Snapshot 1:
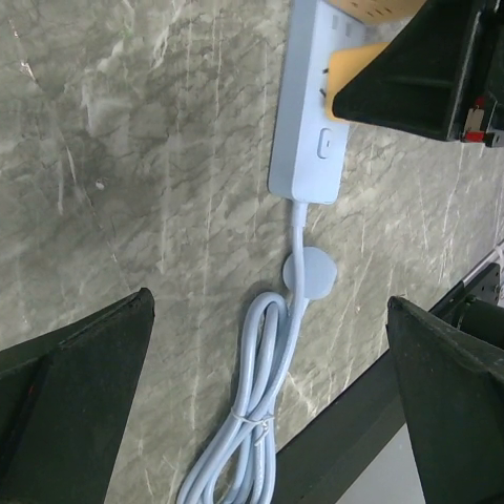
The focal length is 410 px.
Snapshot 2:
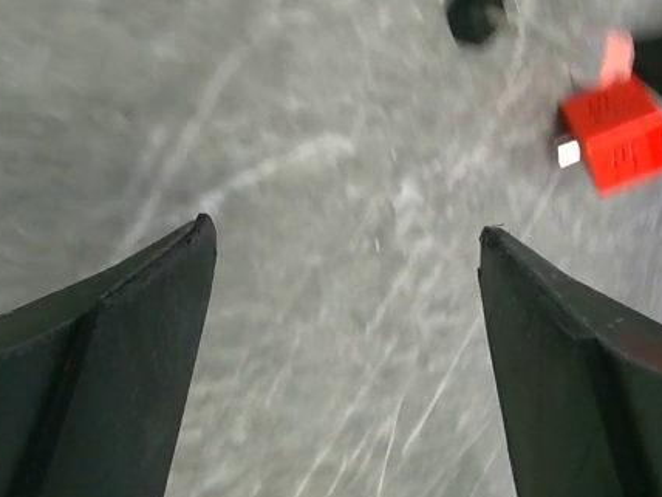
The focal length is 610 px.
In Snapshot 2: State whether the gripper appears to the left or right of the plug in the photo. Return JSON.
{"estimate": "left"}
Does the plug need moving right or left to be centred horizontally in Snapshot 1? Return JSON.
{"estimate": "left"}
